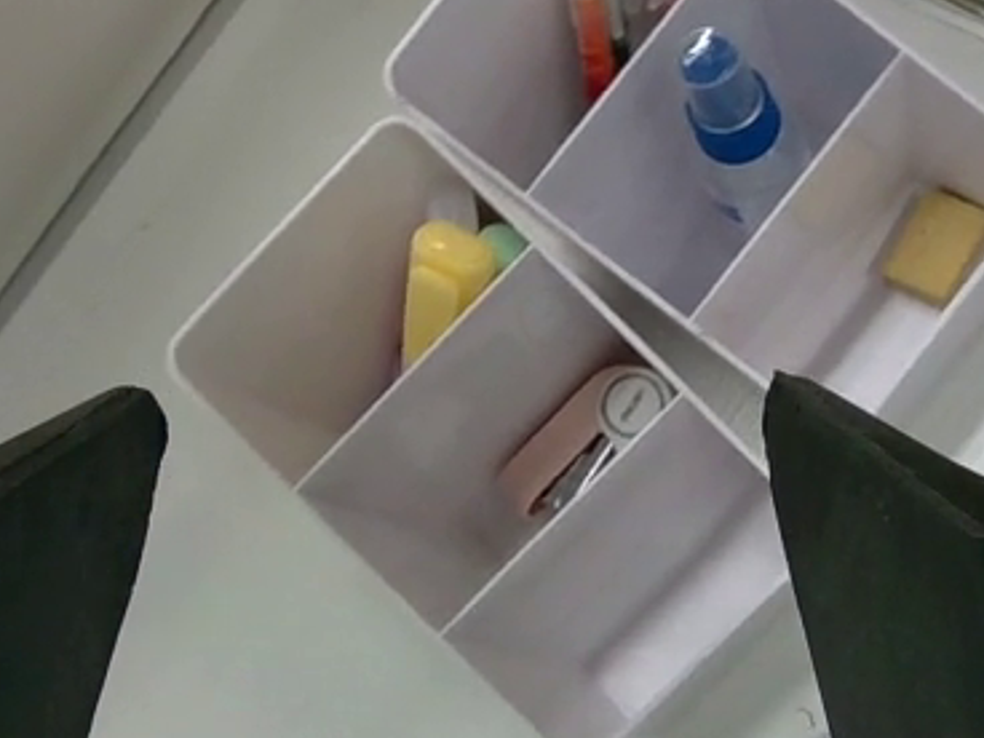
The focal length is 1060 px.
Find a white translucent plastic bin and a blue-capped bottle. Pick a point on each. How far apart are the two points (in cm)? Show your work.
White translucent plastic bin: at (394, 461), depth ≈ 30.1 cm
Blue-capped bottle: at (755, 153), depth ≈ 27.8 cm
Gap across the image ≈ 12.9 cm
Depth gap = 30.1 - 27.8 = 2.3 cm
Straight-line distance = sqrt(gap across the image^2 + depth gap^2) = sqrt(12.9^2 + 2.3^2) = 13.1 cm
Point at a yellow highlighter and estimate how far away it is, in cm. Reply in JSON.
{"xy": [453, 263], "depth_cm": 27.6}
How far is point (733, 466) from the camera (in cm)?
32.8
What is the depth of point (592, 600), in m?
0.325
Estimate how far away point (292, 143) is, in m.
0.466
